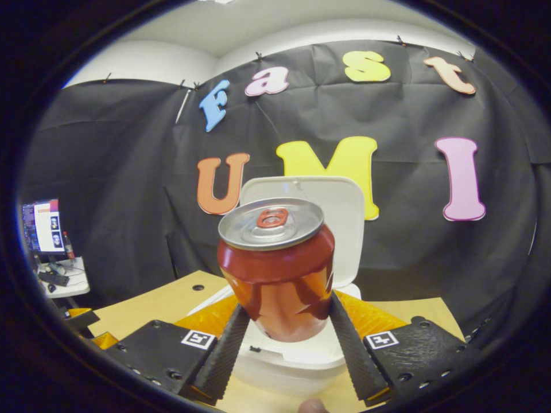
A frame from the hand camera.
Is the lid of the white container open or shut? Open
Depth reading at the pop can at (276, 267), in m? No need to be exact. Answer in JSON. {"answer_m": 0.08}
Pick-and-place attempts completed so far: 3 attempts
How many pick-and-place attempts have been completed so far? 3 attempts have been completed so far.
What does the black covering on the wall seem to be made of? It seems to be made of fabric.
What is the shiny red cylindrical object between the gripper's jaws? A drink can
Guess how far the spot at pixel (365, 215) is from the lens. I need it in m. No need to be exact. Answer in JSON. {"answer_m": 0.53}
